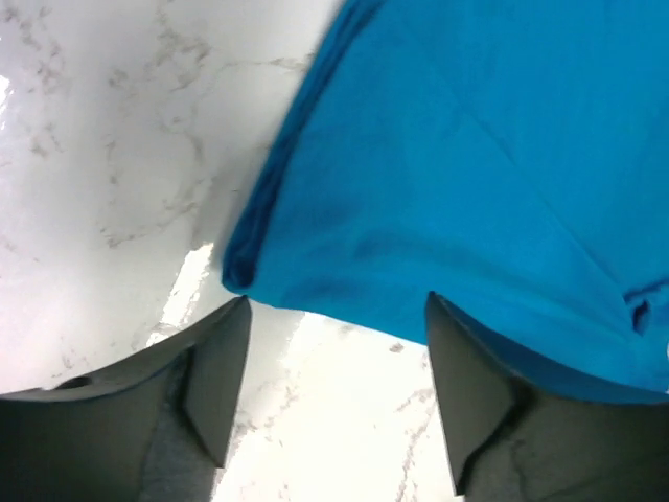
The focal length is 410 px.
Operator: Say which is nearer to the lens: the spot at x=153, y=372 or the spot at x=178, y=142.
Robot: spot at x=153, y=372
Operator: Say which is nearer to the lens: the spot at x=343, y=404 or the spot at x=183, y=167.
Robot: spot at x=183, y=167
Operator: Say which is nearer to the lens: the spot at x=587, y=63 or the spot at x=151, y=136.
Robot: spot at x=151, y=136
Operator: please estimate depth for the spot at x=97, y=297
[centimetres] Digits only.
Robot: 16.0
Operator: How far does the spot at x=587, y=63 sit from the spot at x=183, y=167, in centimetres? Digits only.
Robot: 26.1
Operator: Kindly provide the distance between the spot at x=178, y=142 and the spot at x=97, y=297. [centimetres] Digits only.
Robot: 6.8
